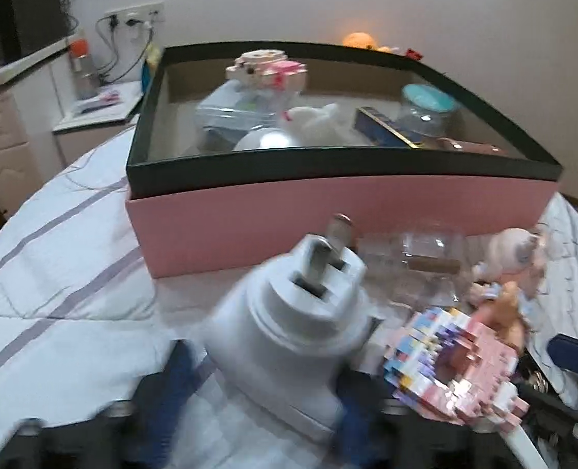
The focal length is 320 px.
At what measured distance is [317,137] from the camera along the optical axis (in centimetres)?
15.0

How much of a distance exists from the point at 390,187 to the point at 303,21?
122.8 centimetres

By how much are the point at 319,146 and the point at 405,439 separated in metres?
0.098

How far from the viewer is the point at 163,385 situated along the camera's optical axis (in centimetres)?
8.0

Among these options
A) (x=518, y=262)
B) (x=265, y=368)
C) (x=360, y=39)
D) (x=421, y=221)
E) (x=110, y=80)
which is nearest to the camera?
(x=265, y=368)

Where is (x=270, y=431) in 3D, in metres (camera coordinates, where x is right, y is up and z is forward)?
(-0.005, -0.067, 0.094)

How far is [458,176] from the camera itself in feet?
0.457

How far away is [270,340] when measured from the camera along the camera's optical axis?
8.2 cm

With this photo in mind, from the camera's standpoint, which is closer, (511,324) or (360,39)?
(511,324)

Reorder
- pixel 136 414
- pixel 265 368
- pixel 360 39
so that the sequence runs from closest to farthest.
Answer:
pixel 136 414 < pixel 265 368 < pixel 360 39

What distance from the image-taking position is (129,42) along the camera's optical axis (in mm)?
982

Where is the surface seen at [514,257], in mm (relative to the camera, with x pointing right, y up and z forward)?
(111, -8, 127)

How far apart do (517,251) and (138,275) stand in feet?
0.597

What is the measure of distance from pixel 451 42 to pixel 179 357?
156.9 centimetres

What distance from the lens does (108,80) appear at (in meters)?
1.069

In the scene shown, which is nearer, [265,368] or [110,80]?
[265,368]

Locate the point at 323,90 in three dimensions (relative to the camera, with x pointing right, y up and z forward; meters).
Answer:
(0.040, 0.154, 0.316)

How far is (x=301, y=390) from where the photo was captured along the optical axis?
89mm

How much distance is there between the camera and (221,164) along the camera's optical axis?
10.8cm

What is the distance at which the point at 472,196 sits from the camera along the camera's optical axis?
0.500 feet

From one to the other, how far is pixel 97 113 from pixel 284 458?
1.152 meters

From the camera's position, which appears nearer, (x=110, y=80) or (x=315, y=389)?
(x=315, y=389)

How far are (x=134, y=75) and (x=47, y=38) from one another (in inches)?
16.75
